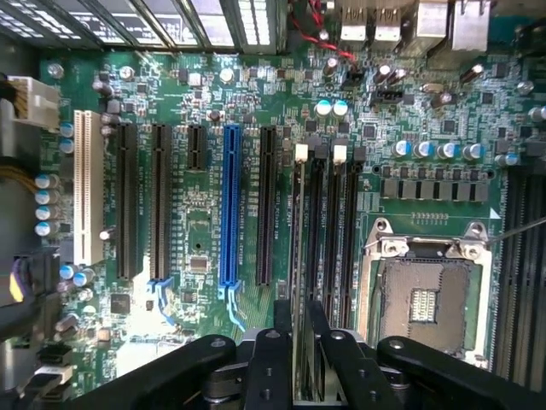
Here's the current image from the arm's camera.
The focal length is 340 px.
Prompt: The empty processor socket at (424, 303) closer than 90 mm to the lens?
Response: no

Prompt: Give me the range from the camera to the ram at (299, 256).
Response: approx. 194 mm

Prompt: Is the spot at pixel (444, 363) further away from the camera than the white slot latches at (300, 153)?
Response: no

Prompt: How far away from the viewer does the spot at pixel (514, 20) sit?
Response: approx. 176 mm

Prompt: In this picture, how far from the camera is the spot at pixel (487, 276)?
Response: approx. 195 mm

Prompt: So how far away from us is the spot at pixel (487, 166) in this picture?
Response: approx. 192 mm

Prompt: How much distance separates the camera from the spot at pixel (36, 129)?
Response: approx. 193 mm

